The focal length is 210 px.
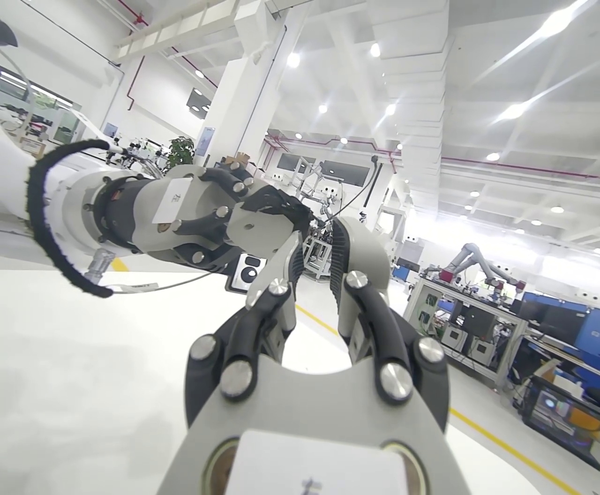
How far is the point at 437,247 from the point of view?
6896 millimetres

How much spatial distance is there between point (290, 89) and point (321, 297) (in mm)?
6858

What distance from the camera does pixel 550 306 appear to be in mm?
2520

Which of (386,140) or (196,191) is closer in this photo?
(196,191)

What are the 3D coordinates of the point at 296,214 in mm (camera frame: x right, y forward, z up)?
(-14, 136, 11)

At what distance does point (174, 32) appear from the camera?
578.4cm

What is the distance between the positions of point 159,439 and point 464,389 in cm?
294.4

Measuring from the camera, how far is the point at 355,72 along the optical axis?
18.915 feet

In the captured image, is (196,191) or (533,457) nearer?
(196,191)

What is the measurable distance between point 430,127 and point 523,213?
397.6 centimetres

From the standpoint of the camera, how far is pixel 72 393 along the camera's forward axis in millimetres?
257

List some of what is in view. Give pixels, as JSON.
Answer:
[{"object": "zip tie", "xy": [348, 205]}]

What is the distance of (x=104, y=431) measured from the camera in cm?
23.5

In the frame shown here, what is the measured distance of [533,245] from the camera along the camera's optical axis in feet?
20.164

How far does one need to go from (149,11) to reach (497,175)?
1159.7 cm

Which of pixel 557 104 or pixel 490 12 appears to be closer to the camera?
pixel 490 12

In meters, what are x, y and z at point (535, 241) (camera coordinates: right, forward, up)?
(6.394, 6.148, -0.282)

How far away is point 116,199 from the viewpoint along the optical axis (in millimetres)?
162
